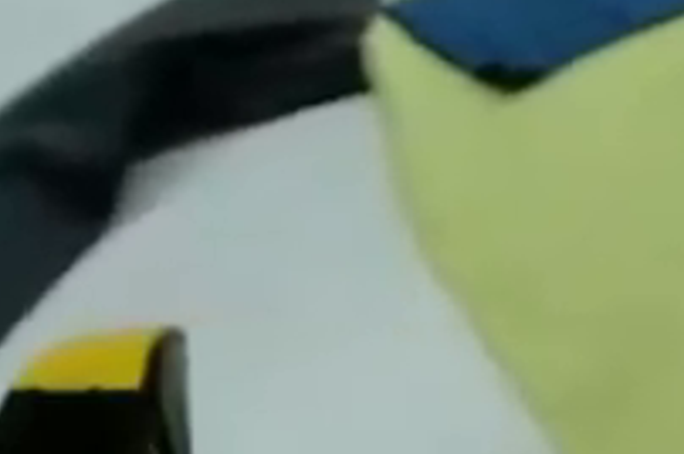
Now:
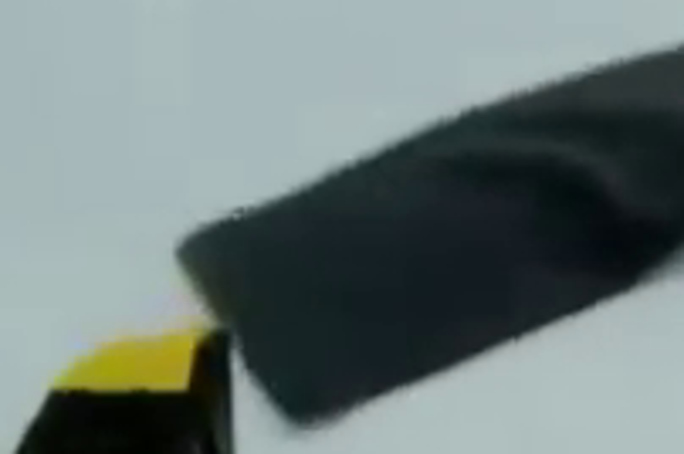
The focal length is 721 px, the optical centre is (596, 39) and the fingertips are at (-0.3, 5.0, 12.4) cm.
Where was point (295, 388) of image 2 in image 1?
out of view
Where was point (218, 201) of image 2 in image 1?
out of view
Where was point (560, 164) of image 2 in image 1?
[23, 145]
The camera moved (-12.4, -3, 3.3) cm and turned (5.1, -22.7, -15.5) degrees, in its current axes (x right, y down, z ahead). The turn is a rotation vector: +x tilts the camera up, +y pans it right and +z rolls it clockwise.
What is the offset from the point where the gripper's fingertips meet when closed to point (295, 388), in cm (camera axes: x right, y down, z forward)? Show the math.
Same point in image 1: out of view, so can't triangulate
Depth ≈ 19.5 cm
Right of the camera ≈ -9.5 cm
Down from the camera ≈ 11.1 cm
From the fingertips = (right, down, depth) - fingertips = (-9.5, 11.1, 19.5) - (-0.3, 5.0, 12.4) = (-9.2, 6.1, 7.1) cm
Would closing now pinch that exact spot? no
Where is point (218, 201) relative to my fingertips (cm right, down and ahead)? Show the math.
Same point in image 1: out of view, so can't triangulate
Depth ≈ 25.7 cm
Right of the camera ≈ -15.3 cm
Down from the camera ≈ 6.5 cm
From the fingertips = (right, down, depth) - fingertips = (-15.3, 6.5, 25.7) - (-0.3, 5.0, 12.4) = (-15.0, 1.5, 13.3) cm
Would closing now pinch that exact spot? no
